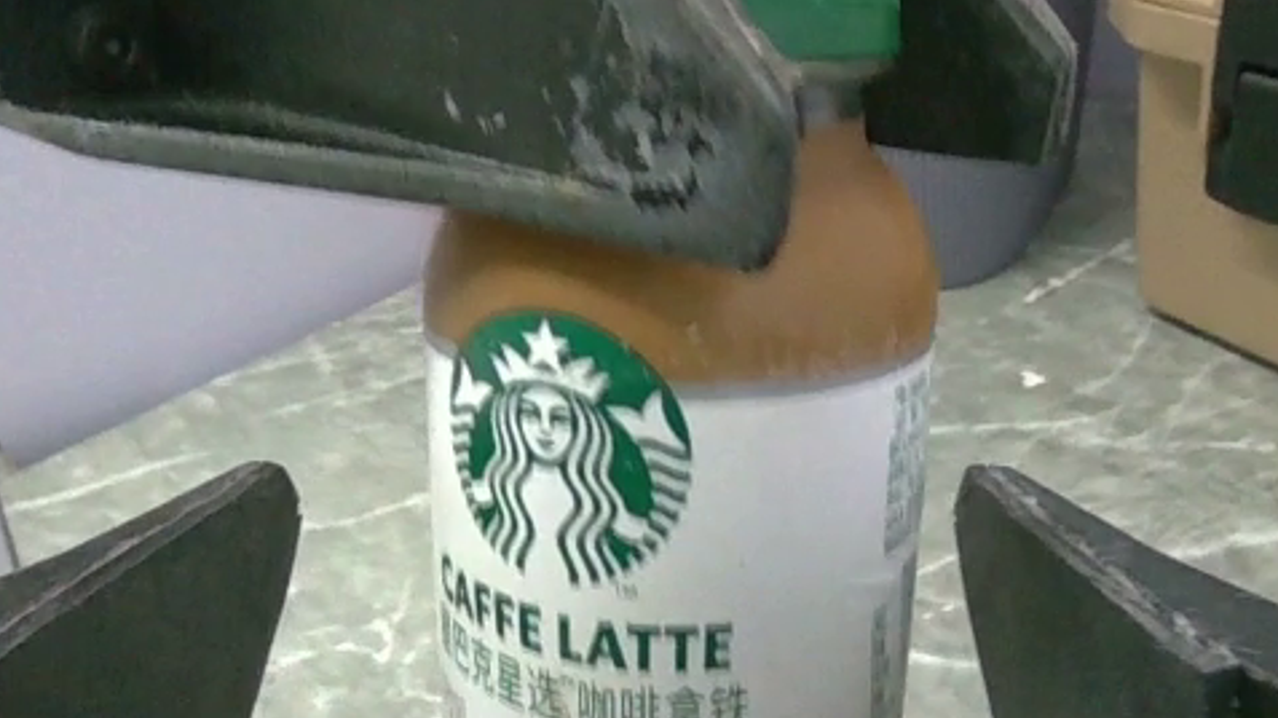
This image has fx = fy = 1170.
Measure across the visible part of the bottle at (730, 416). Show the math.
Physical size: about 4.6 cm
Opposite edges: (430, 416), (925, 416)
Size in the image = 925 - 430 = 495 px
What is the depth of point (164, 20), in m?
0.116
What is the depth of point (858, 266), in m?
0.100
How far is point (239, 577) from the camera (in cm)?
13.2
